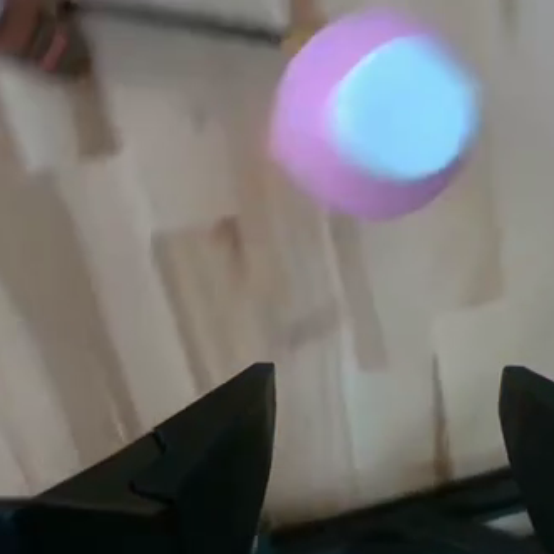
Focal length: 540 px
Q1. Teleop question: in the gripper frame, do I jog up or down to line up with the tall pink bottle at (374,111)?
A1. up

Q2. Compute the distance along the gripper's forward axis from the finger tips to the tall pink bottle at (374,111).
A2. 0.8 inches

